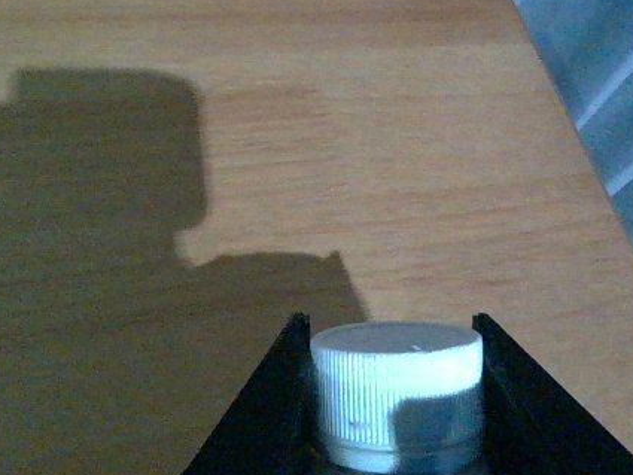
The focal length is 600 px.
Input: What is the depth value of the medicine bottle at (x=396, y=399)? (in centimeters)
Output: 7.8 centimeters
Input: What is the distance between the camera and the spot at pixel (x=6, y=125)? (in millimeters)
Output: 170 millimeters
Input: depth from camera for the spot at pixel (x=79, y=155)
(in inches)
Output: 6.7 inches
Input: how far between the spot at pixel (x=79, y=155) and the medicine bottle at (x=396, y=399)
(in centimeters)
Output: 12.8 centimeters
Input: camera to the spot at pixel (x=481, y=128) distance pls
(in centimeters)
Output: 19.7 centimeters
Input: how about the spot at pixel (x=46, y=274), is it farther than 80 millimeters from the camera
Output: Yes
